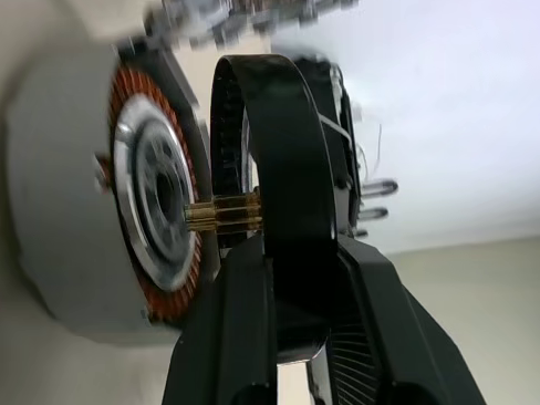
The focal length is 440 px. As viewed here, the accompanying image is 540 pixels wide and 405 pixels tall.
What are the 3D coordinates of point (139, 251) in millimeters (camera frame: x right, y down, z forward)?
(-33, 13, 109)

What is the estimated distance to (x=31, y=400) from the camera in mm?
98

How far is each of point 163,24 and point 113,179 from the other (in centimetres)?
4.1

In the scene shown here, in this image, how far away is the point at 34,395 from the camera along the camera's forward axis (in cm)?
9.9

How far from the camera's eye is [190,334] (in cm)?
6.6

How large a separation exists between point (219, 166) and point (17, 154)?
0.271 ft

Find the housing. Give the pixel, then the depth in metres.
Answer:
(143,213), 0.115 metres

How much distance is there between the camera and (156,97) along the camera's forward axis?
5.48 inches

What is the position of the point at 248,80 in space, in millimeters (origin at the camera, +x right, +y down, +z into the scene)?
(-5, -26, 95)

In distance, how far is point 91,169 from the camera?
93 millimetres

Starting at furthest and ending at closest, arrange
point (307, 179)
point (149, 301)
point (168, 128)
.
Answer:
point (168, 128) → point (149, 301) → point (307, 179)

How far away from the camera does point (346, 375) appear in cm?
7.2

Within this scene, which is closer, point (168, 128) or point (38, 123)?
point (38, 123)

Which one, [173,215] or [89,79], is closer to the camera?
[89,79]

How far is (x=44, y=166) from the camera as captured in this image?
0.310ft

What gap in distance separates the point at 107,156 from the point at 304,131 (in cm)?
4.3

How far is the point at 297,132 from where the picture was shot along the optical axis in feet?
0.282

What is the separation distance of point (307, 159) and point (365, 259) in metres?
0.022
